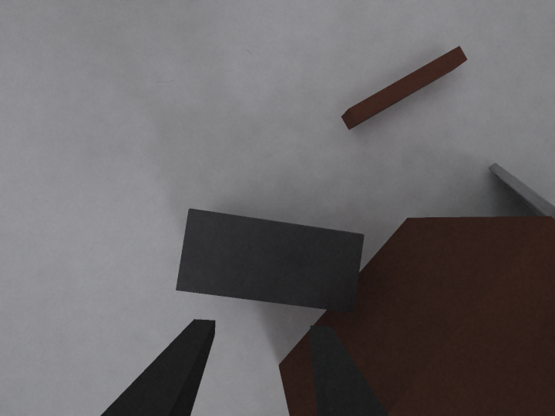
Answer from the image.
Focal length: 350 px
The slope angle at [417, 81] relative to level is 0°.
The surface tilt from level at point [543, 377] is 0°.
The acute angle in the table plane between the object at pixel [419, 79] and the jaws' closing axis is 34°.
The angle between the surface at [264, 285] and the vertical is 90°.
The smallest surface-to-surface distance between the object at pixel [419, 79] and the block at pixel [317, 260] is 5.7 centimetres.
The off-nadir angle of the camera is 5°.
